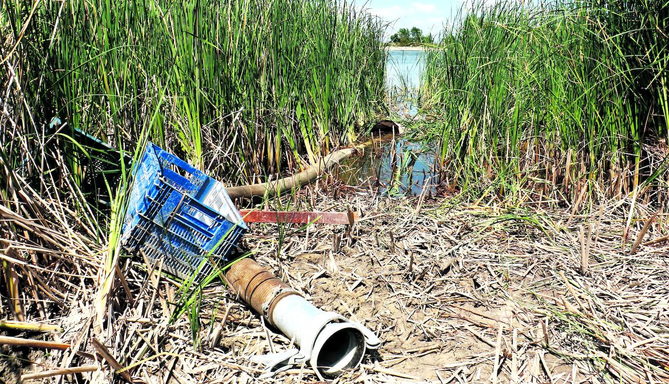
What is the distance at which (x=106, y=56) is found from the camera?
2.96m

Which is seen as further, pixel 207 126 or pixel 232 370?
pixel 207 126

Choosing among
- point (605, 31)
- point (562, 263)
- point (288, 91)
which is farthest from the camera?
point (288, 91)

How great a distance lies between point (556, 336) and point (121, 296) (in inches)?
74.1

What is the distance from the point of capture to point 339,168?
4.80 m

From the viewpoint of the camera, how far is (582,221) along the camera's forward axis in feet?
10.5

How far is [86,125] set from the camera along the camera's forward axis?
8.74 feet

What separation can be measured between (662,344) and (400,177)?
2659 millimetres

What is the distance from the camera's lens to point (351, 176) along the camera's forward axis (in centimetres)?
471

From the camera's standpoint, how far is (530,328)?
2186mm

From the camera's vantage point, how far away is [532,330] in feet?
7.16

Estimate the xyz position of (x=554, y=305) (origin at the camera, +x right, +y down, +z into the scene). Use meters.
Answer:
(1.04, 0.53, 2.35)

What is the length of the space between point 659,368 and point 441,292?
37.5 inches

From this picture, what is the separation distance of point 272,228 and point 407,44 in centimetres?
538

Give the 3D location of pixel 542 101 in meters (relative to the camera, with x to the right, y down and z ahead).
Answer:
(1.55, -0.68, 3.71)

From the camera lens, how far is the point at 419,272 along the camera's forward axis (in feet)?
8.81

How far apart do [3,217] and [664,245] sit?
3.26 metres

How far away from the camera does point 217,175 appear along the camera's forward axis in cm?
356

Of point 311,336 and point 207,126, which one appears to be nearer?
point 311,336

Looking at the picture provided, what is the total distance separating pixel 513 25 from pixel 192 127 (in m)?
2.65

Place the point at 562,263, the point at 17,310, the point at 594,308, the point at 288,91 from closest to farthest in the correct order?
the point at 17,310
the point at 594,308
the point at 562,263
the point at 288,91

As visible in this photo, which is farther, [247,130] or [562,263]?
[247,130]

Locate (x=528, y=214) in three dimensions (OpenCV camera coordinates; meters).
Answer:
(1.27, 0.15, 3.27)
